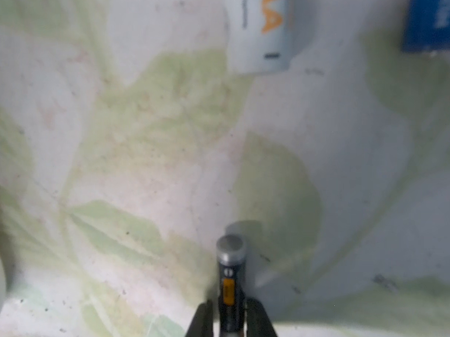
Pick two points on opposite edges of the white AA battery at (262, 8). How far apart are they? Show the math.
Actual span ≈ 1.3 cm
Opposite edges: (225, 8), (292, 8)
Span in pixels = 292 − 225 = 67 px
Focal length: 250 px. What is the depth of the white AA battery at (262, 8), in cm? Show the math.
Depth = focal length × actual span ÷ span in pixels = 250 × 1.3 ÷ 67 = 4.9 cm
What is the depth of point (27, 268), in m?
0.100
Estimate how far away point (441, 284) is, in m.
0.077
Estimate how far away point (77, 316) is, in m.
0.108
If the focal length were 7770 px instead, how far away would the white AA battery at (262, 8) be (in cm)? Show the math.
Depth = focal length × actual span ÷ span in pixels = 7770 × 1.3 ÷ 67 = 150.8 cm
